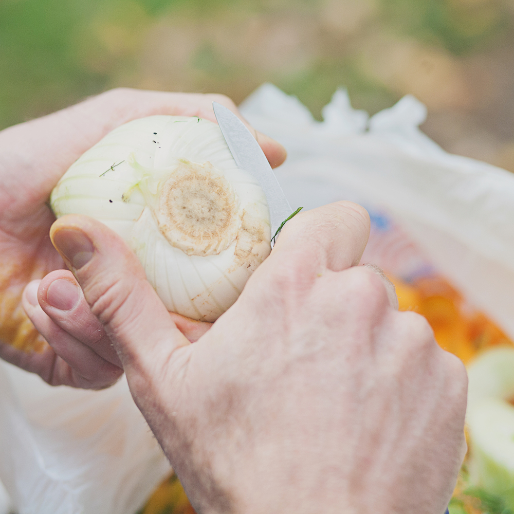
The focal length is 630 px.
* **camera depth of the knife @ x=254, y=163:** 20.7 cm.
